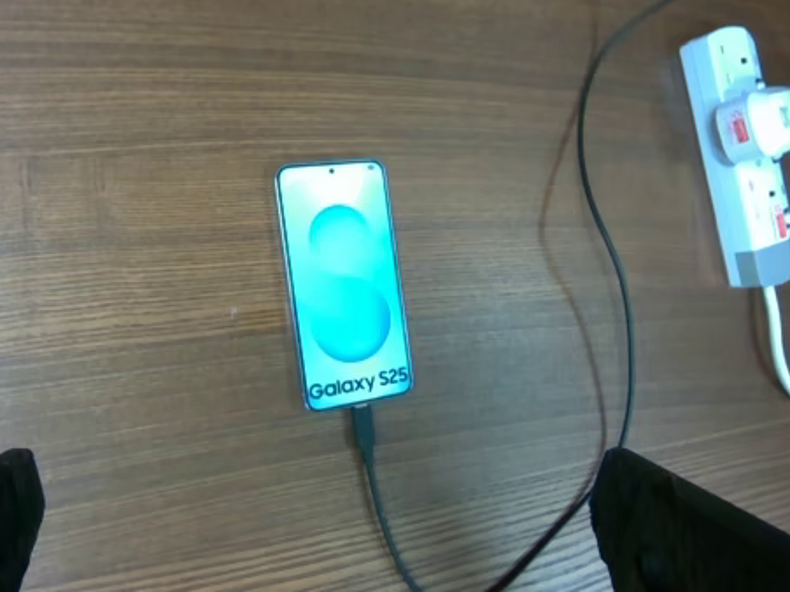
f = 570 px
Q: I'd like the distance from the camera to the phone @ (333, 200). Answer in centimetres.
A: roughly 34 centimetres
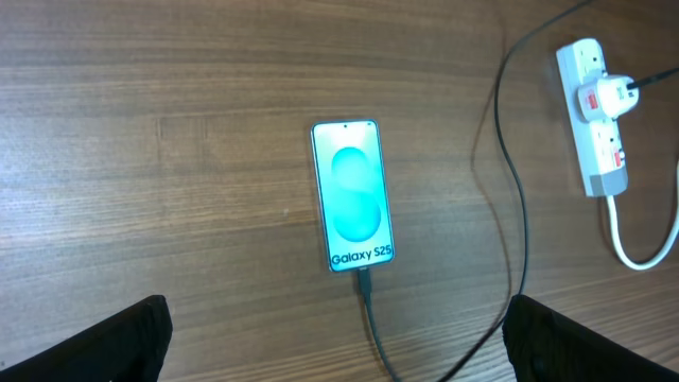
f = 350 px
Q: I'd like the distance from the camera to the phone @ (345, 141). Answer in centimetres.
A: roughly 34 centimetres
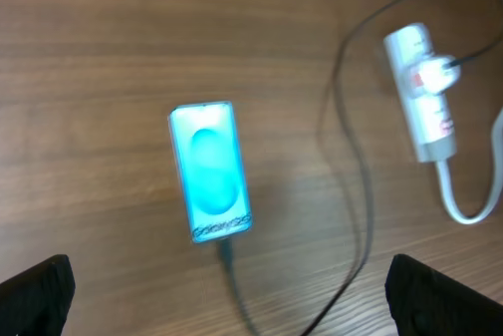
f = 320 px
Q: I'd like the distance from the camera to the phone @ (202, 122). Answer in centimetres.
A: roughly 35 centimetres
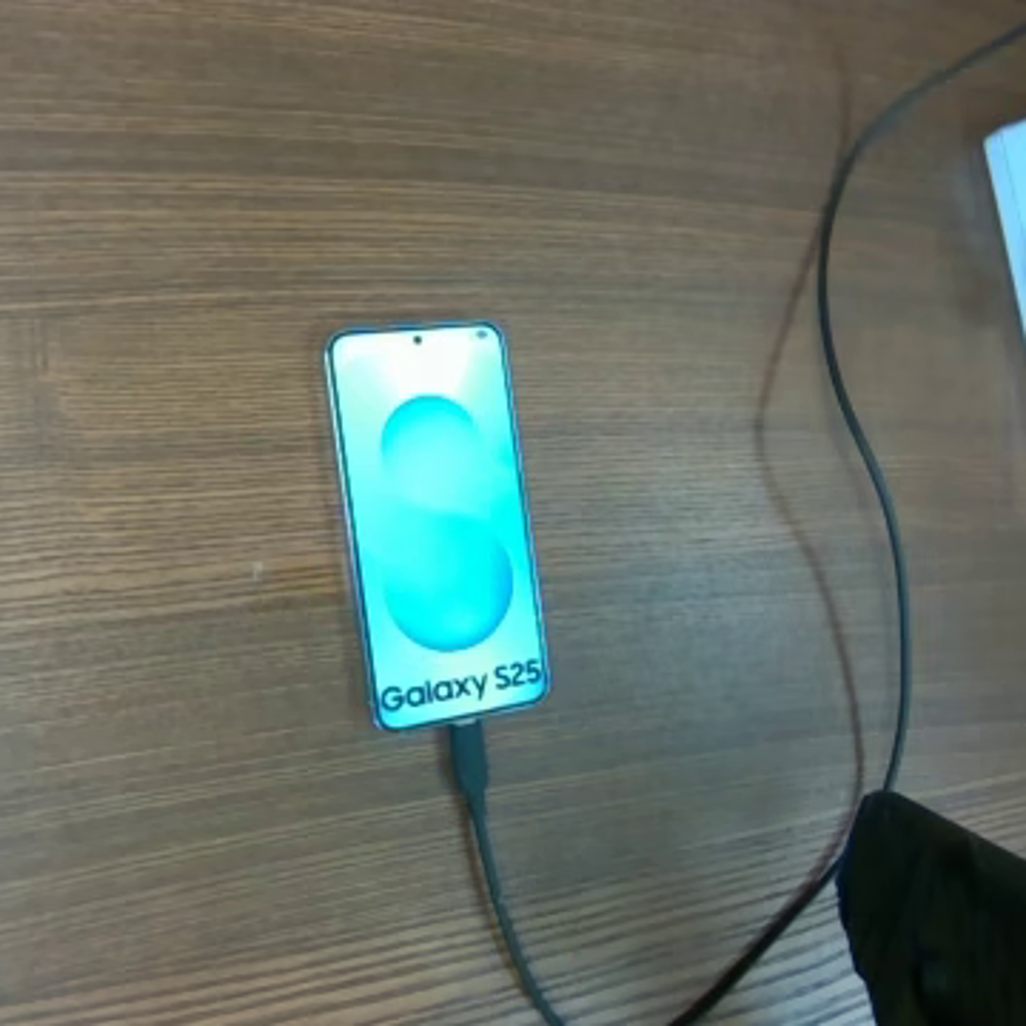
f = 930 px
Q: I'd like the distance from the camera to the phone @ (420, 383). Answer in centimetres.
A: roughly 34 centimetres
